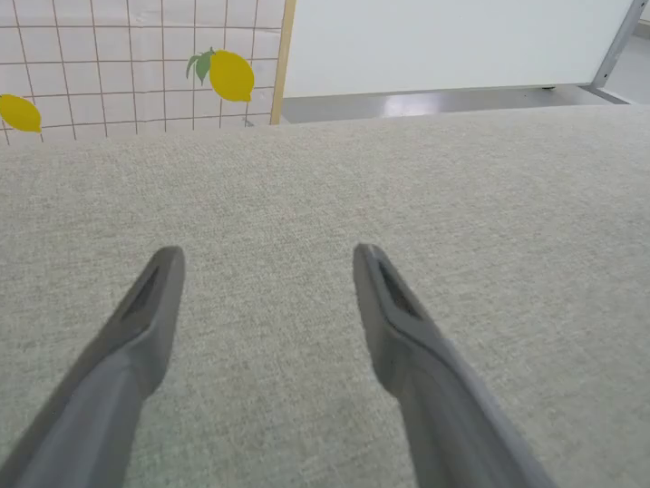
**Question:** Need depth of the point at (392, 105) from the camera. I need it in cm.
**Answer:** 117.2

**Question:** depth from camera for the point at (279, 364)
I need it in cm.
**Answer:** 12.9

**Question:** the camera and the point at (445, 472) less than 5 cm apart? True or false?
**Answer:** false

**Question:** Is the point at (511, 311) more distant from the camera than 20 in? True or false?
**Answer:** false

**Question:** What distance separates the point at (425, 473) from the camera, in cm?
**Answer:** 8.1

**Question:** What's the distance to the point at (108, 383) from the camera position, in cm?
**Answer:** 7.1

